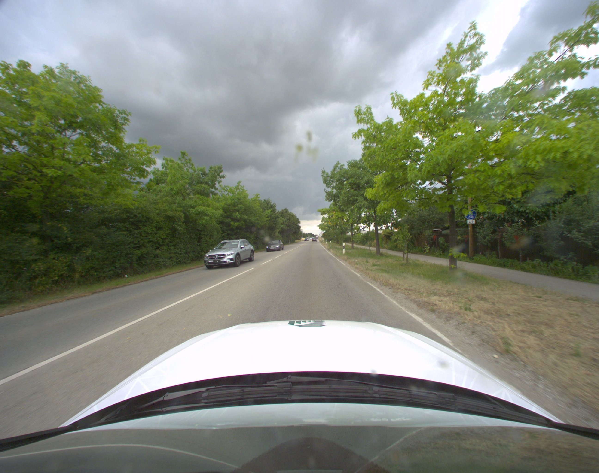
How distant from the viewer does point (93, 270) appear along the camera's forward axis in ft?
31.2

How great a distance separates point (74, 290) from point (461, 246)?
19.6 m

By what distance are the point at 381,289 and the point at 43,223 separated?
1256 cm

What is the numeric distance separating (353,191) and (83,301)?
48.3 ft

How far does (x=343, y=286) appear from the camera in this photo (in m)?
6.81

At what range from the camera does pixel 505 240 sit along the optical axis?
10899mm

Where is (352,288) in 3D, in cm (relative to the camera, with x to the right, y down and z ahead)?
(143, 155, 659)

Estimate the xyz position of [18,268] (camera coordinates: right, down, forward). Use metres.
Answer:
(-9.50, 1.09, 7.47)

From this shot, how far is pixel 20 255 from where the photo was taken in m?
8.13

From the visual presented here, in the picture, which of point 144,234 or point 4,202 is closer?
point 4,202

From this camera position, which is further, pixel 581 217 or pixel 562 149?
pixel 581 217

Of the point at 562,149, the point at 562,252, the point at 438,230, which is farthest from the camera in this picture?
the point at 438,230

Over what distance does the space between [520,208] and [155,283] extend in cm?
1734

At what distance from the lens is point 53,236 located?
892cm

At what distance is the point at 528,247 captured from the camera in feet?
33.1

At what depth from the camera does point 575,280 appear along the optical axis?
7711 millimetres

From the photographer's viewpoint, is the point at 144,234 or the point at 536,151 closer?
the point at 536,151

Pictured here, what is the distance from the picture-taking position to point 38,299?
21.5ft

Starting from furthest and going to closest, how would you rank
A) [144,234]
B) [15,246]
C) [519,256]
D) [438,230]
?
[438,230]
[144,234]
[519,256]
[15,246]

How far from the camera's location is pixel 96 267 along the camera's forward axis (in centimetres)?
975

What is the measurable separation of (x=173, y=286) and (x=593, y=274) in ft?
45.8

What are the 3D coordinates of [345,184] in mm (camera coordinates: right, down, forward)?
(2659, -3225, 14350)

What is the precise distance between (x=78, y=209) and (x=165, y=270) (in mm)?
4991
